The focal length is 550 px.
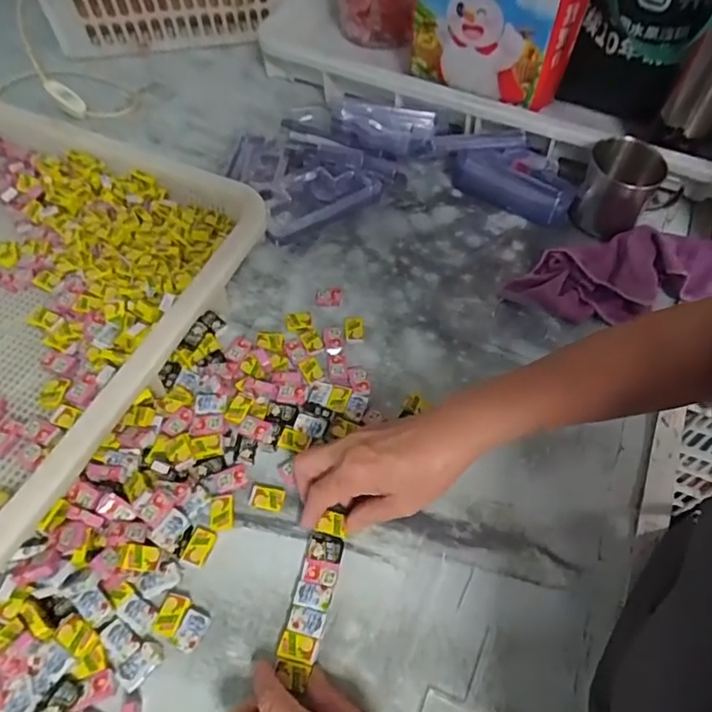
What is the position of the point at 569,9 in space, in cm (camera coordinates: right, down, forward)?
(21.9, -35.5, 54.4)

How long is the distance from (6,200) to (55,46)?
358 mm

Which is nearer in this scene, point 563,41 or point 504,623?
point 504,623

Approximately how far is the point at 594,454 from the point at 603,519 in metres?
0.057

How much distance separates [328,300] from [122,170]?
0.872 ft

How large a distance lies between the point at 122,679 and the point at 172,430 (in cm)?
17.9

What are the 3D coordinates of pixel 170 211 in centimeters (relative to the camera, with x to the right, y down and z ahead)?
(-18.5, -14.6, 57.8)

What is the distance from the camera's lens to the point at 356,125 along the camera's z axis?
674 mm

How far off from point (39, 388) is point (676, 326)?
50.0cm

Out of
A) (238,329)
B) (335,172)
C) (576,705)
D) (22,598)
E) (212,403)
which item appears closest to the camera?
(576,705)

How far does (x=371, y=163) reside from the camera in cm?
62.4

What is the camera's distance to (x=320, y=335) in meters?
0.539

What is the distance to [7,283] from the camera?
0.551 m

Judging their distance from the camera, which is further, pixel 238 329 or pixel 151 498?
pixel 238 329

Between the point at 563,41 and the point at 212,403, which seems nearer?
the point at 212,403

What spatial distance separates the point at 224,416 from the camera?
48.5 centimetres

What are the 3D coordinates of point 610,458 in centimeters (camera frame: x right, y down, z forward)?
(22.4, 9.0, 46.2)

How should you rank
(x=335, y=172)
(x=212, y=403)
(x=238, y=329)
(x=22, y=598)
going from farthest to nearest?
(x=335, y=172) → (x=238, y=329) → (x=212, y=403) → (x=22, y=598)

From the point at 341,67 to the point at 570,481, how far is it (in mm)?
590

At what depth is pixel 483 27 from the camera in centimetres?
62.6

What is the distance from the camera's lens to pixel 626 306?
0.535 m

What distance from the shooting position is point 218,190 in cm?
58.1

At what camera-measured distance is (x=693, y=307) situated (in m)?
0.354
